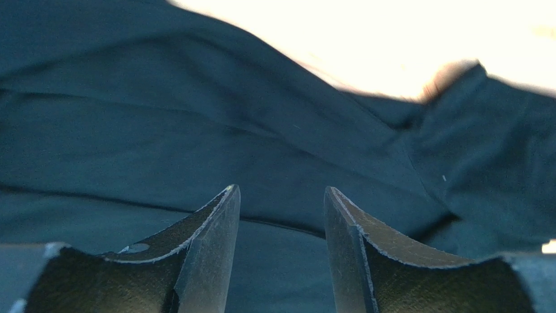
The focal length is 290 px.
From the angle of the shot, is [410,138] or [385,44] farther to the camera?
[410,138]

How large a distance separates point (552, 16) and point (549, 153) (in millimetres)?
143

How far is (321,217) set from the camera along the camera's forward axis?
292 mm

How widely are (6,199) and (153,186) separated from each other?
0.113m

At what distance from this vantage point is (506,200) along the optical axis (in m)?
0.324

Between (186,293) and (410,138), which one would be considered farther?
(410,138)

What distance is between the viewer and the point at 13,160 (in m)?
0.233

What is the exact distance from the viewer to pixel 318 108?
26.3 centimetres

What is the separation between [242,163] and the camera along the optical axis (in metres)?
0.265

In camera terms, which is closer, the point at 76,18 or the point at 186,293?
the point at 186,293

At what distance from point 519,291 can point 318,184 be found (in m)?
0.252

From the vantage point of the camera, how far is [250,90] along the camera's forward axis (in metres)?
0.251

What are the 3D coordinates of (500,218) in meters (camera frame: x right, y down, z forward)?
(0.257, 0.071, 0.329)

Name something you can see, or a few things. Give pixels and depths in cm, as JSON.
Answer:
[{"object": "black t-shirt", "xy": [194, 127], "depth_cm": 25.0}]

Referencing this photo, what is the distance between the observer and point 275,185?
27.5 centimetres

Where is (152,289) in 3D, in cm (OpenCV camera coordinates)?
(-2.2, 2.3, 5.2)

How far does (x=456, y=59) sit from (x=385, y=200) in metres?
0.153

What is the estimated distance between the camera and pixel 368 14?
25.4cm
